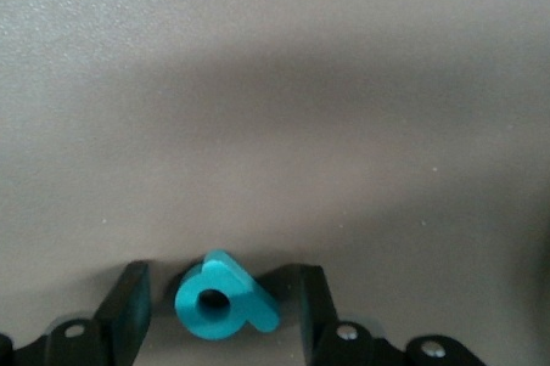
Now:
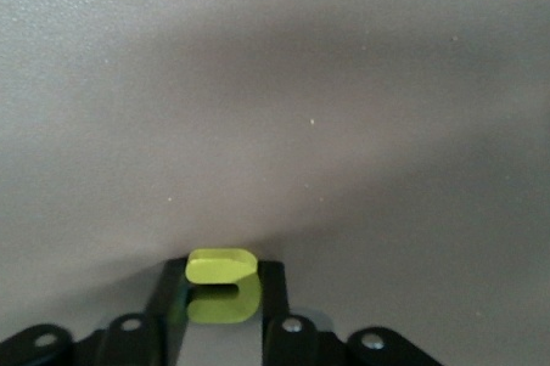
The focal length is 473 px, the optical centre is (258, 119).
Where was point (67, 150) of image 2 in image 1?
[59, 294]
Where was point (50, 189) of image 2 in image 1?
[38, 328]
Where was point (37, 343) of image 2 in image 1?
on the gripper
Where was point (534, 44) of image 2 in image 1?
[496, 231]
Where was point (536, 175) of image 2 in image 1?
[492, 346]
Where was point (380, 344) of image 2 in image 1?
on the gripper
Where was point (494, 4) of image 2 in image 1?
[462, 194]
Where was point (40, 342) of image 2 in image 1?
on the gripper
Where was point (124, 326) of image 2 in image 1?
on the gripper
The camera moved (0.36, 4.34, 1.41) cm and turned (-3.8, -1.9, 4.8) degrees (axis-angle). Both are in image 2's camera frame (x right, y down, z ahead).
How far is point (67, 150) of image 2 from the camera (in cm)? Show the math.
Same point in image 1: (59, 294)
Lens distortion: small
Corrected for the turn = (59, 294) rotated by (3.8, 1.9, -4.8) degrees = (95, 272)
Disparity in y = 272 - 150 = 122 px
Pixels from centre = 272 - 119 = 153 px
Depth = (focal length * move down - pixels from centre * move ahead) / disparity = (473 * 4.34 - 153 * 1.41) / 122 = (2052.82 - 215.73) / 122 = 1837.09 / 122 = 15.1 cm
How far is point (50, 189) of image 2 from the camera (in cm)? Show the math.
Same point in image 1: (38, 328)
Lens distortion: small
Corrected for the turn = (38, 328) rotated by (3.8, 1.9, -4.8) degrees = (79, 305)
Disparity in y = 305 - 189 = 116 px
Pixels from centre = 305 - 119 = 186 px
Depth = (focal length * move down - pixels from centre * move ahead) / disparity = (473 * 4.34 - 186 * 1.41) / 116 = (2052.82 - 262.26) / 116 = 1790.56 / 116 = 15.4 cm
